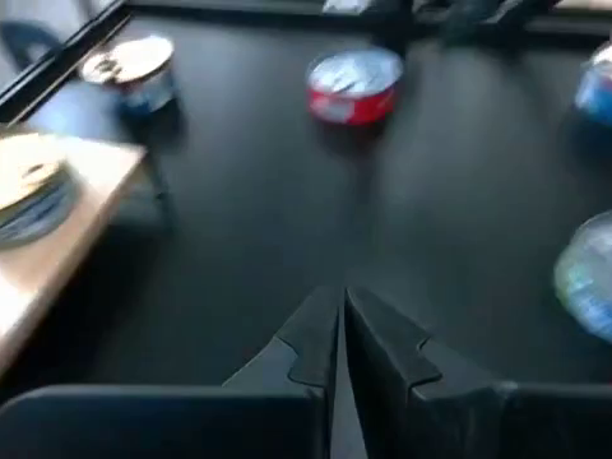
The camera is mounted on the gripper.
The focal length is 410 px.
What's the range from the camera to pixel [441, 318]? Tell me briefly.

The depth is 10.3 inches.

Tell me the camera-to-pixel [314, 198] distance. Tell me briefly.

Estimated at 13.1 inches.

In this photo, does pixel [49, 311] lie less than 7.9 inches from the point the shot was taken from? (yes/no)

No.

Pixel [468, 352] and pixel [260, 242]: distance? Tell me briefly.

It's about 6.2 inches.

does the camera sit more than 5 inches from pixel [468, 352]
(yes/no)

Yes.

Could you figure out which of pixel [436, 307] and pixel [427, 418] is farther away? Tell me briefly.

Pixel [436, 307] sits farther back.

